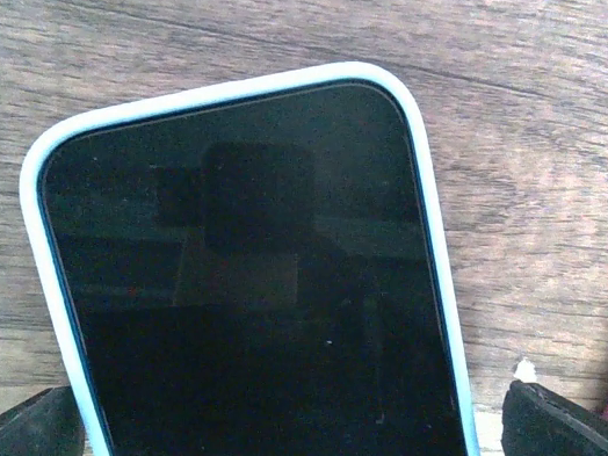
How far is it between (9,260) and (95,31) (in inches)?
1.96

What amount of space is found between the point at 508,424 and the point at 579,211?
0.169 feet

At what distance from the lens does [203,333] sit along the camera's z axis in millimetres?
90

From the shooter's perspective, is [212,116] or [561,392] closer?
[212,116]

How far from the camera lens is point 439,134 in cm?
10.2

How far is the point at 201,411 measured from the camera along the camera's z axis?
9.1cm

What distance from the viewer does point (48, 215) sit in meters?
0.085

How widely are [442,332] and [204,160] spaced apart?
0.061 metres

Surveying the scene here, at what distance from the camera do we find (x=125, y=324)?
8.8cm

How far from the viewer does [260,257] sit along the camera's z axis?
0.090m

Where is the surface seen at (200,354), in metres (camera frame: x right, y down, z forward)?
(-0.021, 0.026, 0.091)

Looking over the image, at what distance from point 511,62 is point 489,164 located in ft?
0.075

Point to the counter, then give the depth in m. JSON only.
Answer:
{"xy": [540, 70], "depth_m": 0.104}

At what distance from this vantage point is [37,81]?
90mm

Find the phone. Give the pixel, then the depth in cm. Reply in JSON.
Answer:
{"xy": [261, 312], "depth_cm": 9.1}

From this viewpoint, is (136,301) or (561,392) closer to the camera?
(136,301)

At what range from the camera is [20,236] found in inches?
3.59

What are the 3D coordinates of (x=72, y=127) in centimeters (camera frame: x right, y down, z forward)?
(-4.3, -1.9, 8.4)
